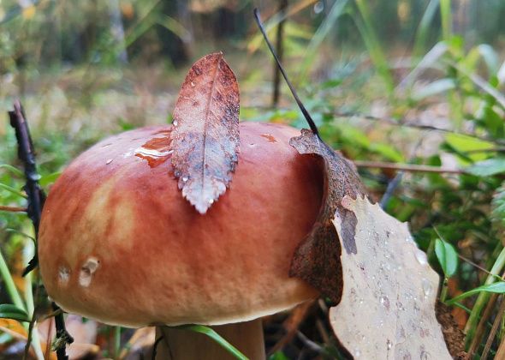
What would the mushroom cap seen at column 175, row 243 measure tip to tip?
7.6 centimetres, roughly.
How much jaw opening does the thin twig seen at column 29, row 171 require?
About 0.4 centimetres, judging by the image.
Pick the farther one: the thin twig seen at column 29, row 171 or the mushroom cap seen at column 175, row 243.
That would be the thin twig.
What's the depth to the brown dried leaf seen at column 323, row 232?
Looks like 19.5 centimetres.
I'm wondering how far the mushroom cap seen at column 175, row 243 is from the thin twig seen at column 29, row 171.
It comes to 7.7 centimetres.
